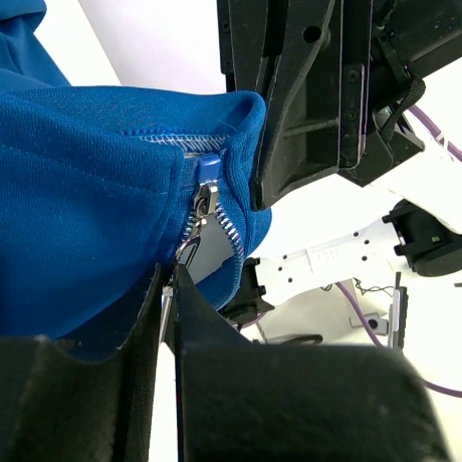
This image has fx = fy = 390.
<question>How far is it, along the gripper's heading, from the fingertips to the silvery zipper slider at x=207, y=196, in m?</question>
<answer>0.009 m</answer>
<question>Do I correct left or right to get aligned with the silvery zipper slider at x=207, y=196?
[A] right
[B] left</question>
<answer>A</answer>
